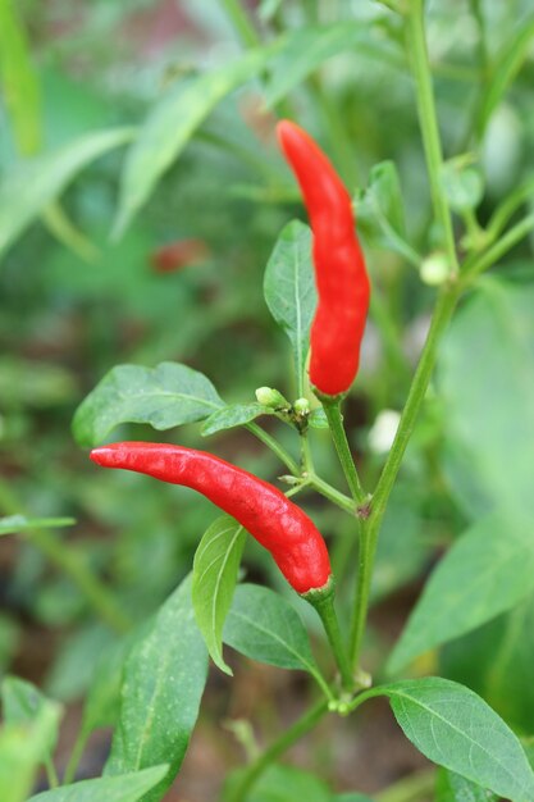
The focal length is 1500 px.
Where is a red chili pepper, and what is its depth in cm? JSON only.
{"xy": [331, 264], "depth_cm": 27.2}
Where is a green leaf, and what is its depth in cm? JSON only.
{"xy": [161, 692], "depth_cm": 31.4}
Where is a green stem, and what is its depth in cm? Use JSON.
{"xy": [396, 464], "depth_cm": 29.0}
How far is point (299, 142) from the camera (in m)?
0.269
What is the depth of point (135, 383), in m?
0.309
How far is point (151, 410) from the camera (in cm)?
30.2
